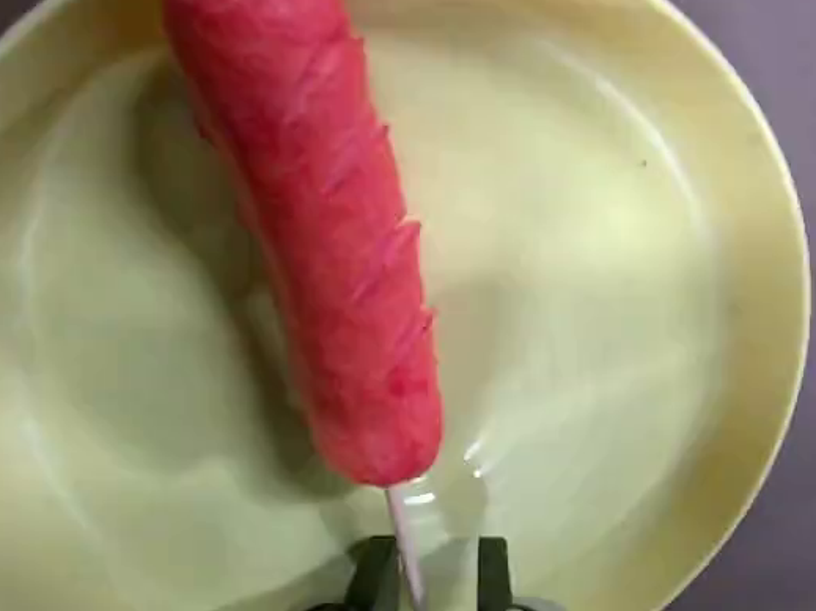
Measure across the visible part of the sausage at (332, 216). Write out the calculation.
Real span ≈ 2.4 cm
Endpoints: (262, 242), (401, 192)
Apparent span = √((401 - 262)² + (242 - 192)²) = 148 px
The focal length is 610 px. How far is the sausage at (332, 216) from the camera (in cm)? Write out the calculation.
Distance from the camera = focal length · real span / apparent span = 610 · 2.4 / 148 = 9.9 cm
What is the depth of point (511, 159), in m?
0.12
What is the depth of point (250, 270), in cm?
12.0
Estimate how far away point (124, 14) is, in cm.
9.1
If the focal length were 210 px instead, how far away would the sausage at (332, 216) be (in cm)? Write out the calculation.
Distance from the camera = focal length · real span / apparent span = 210 · 2.4 / 148 = 3.4 cm
